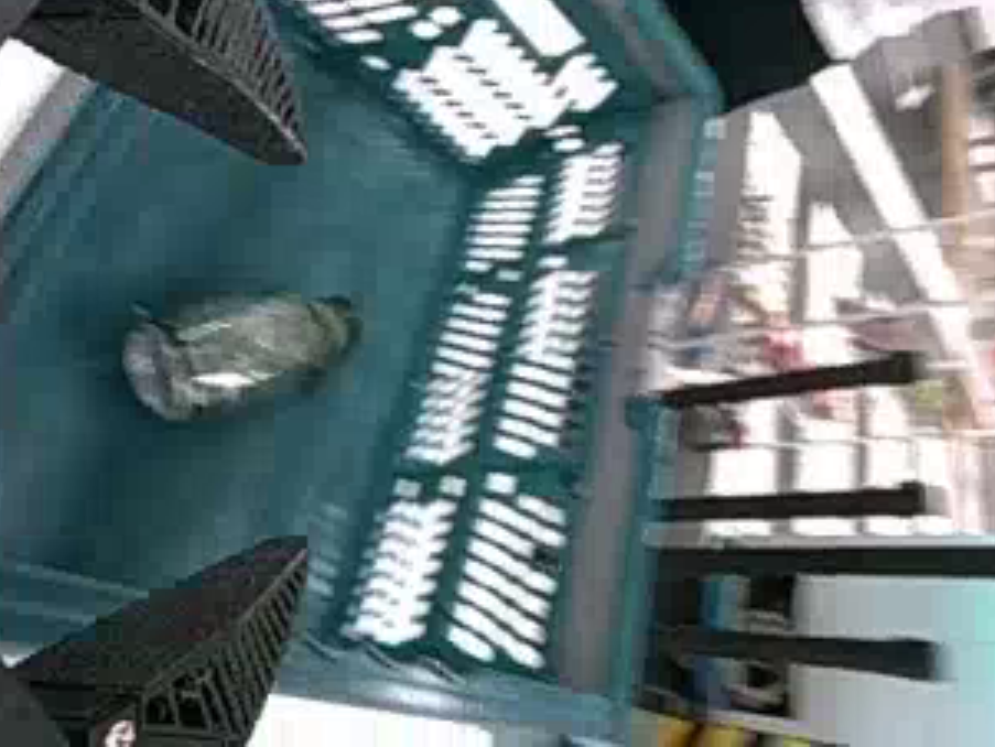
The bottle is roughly 6 centimetres across.
